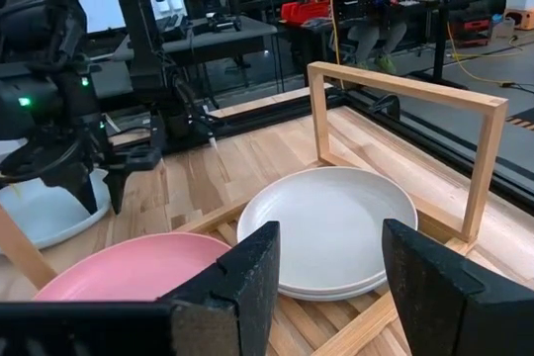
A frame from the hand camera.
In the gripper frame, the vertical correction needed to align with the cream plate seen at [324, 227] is 0.137 meters down.
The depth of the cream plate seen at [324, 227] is 0.390 meters.
